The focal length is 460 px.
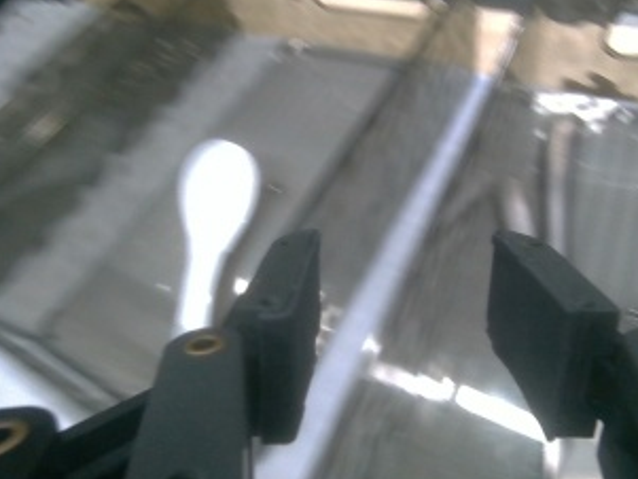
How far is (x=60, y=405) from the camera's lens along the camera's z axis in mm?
234

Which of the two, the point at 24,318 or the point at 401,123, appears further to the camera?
the point at 24,318

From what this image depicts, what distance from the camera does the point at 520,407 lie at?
0.576 ft

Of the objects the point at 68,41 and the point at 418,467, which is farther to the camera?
the point at 68,41

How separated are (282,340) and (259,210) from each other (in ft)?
0.65

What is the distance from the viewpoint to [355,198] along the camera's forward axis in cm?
18.8

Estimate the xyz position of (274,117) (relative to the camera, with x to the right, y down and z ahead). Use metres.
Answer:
(-0.028, -0.080, 0.306)

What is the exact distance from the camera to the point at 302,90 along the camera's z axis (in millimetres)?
315

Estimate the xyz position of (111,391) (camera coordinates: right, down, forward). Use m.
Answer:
(-0.098, 0.072, 0.230)

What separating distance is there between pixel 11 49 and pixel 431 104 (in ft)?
1.14

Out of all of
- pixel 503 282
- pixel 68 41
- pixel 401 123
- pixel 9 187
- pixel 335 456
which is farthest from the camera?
pixel 68 41

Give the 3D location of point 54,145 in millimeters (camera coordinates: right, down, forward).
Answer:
(-190, -68, 350)

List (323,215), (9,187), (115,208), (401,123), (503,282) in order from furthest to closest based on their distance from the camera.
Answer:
(9,187)
(115,208)
(401,123)
(323,215)
(503,282)

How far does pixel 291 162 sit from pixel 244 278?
0.260 feet

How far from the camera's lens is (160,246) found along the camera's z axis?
0.888 ft

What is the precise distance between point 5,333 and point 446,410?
0.24 metres

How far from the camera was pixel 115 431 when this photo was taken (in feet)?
0.21

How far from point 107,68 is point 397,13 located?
245 millimetres

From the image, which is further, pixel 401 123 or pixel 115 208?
pixel 115 208

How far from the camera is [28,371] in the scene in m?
0.25

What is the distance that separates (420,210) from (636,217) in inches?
4.07

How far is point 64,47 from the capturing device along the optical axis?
16.62 inches

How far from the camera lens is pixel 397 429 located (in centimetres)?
18.3
